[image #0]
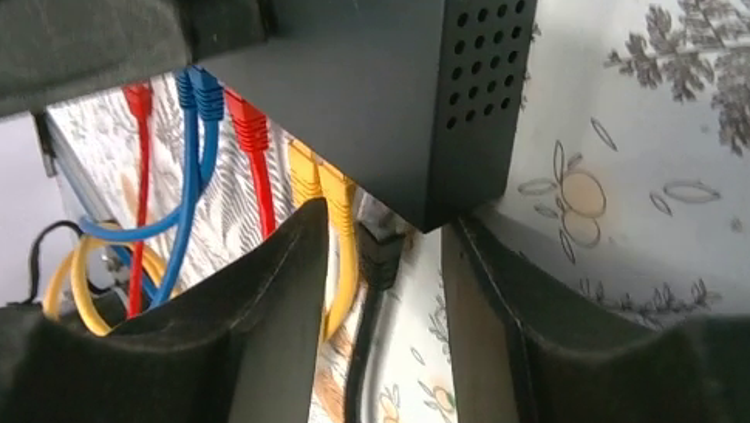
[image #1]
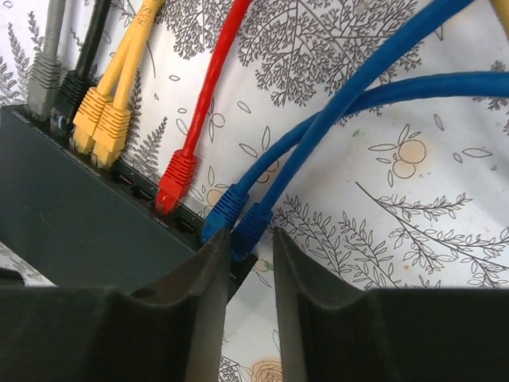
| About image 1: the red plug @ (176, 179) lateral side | Left |
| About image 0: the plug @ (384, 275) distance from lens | 169 mm |
